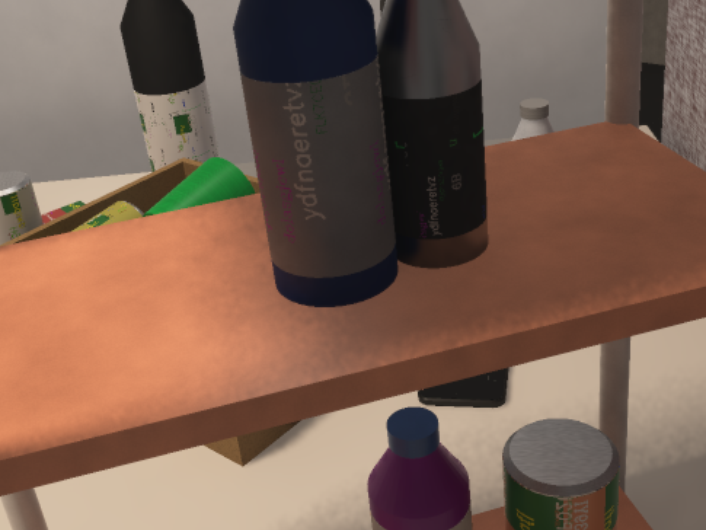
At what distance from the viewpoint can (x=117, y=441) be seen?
359 millimetres

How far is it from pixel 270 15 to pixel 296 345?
132 millimetres

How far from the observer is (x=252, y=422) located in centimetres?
37.1

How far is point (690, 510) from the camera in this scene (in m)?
0.687

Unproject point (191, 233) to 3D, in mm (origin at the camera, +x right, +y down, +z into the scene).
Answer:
(-83, -16, 493)

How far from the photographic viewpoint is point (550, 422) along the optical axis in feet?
1.884

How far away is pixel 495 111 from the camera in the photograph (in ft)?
4.866

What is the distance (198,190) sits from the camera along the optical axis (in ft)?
3.171

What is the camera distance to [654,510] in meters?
0.691

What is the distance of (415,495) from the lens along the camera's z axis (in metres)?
0.548

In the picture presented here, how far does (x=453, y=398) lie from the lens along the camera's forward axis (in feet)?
2.670

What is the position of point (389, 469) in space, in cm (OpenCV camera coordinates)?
(2.1, 11.8, 55.6)

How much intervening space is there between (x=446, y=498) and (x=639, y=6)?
0.297 m

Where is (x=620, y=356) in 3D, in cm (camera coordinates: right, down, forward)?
(17.8, 6.0, 63.9)
